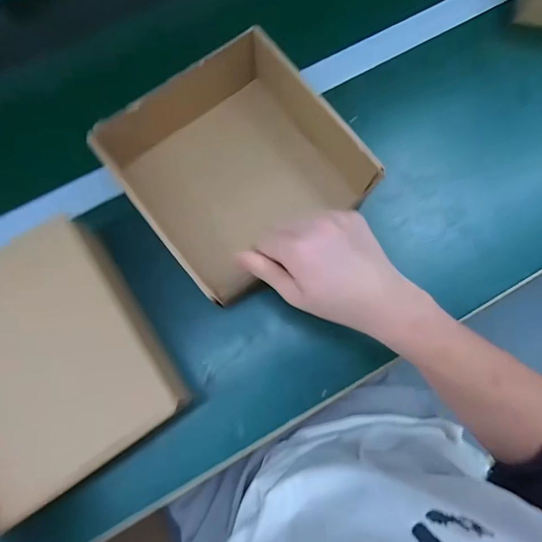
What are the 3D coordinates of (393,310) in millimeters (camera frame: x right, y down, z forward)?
(97, 31, 300)

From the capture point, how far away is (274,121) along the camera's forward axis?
0.427m

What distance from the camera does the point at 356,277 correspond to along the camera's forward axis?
0.302 meters

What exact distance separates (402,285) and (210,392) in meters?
0.210

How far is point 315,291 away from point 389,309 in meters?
0.060

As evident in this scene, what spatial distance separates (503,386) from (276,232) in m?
0.222

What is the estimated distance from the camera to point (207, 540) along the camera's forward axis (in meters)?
0.485

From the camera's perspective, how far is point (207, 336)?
390 millimetres

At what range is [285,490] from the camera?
0.391m

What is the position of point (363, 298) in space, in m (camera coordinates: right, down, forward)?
(0.073, 0.022, 0.303)

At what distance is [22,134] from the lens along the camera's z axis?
2.132 ft

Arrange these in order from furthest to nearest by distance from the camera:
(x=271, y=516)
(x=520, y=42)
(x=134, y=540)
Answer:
(x=134, y=540) > (x=520, y=42) > (x=271, y=516)

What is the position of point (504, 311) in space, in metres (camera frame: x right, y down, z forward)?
(0.749, 0.129, 1.224)

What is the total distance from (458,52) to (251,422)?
503 millimetres

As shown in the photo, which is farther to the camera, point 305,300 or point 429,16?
point 429,16

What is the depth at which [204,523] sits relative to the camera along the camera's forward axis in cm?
49.2

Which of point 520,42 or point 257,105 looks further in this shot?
point 520,42

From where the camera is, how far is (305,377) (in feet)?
1.332

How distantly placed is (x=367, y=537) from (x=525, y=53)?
0.560 meters

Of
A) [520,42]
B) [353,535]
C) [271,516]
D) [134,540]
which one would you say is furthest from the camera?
[134,540]

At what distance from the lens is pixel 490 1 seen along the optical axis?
480 mm

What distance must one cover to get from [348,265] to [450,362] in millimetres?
110
